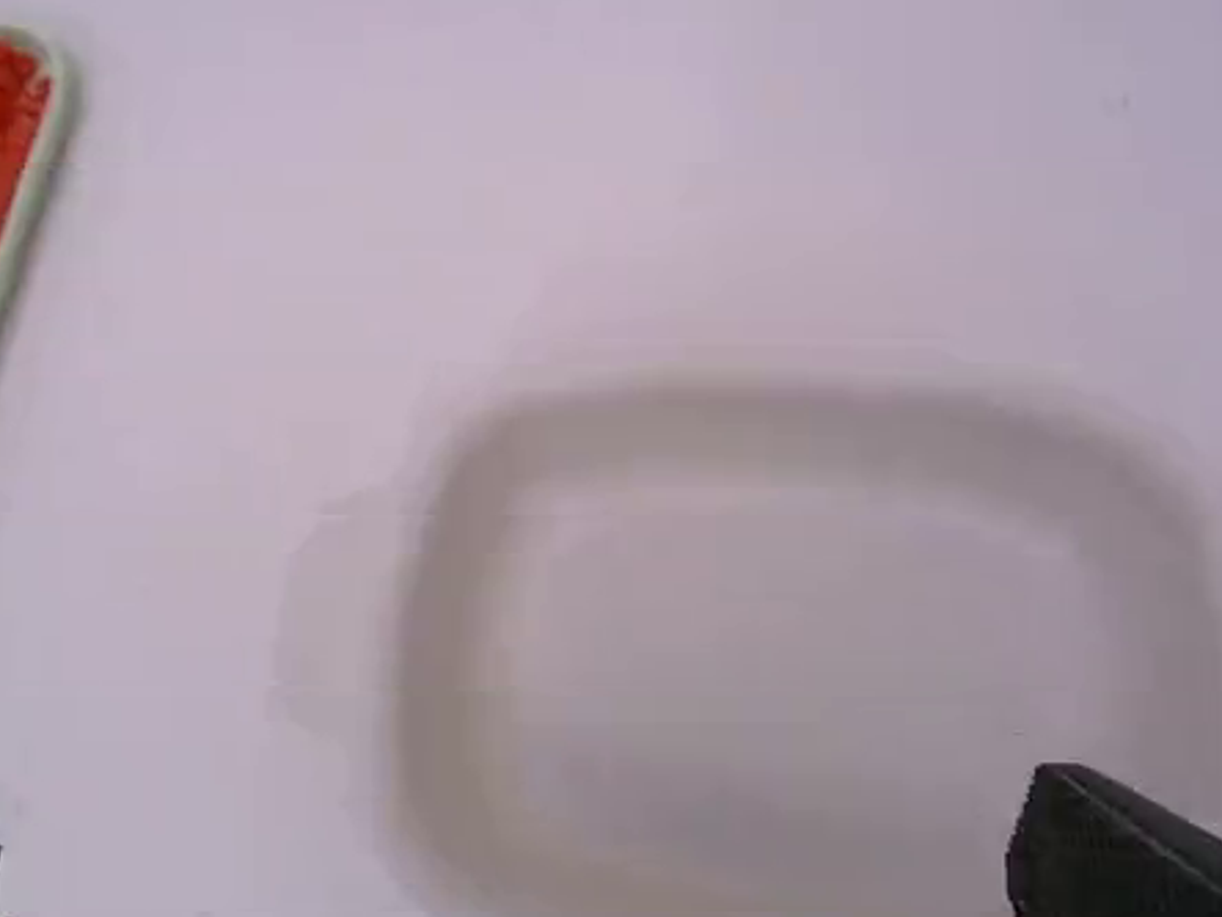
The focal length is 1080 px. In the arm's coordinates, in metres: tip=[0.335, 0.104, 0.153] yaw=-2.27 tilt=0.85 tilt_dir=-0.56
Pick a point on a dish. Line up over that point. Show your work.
Dish: pixel (799, 648)
Spot straight below the gripper: (633, 861)
Gap right in the image ≈ 0.045 m
Gap up in the image ≈ 0.051 m
Image right, in the arm's axes = (cos(yaw), sin(yaw)) = (cos(-2.27), sin(-2.27)) = (-0.644, -0.765)
Image up, in the arm's axes = (-sin(yaw), cos(yaw)) = (0.765, -0.644)
Move = gap right · image right + gap up · image up = 0.045 · (-0.644, -0.765) + 0.051 · (0.765, -0.644) = (0.010, -0.067) m
Target = tip + move = (0.335, 0.104) + (0.010, -0.067) = (0.345, 0.037) m
Distance to move = √(0.010² + (-0.067)²) = 0.068 m
Already lined up (within 0.02 m)? 0.068 ≥ 0.02, so no
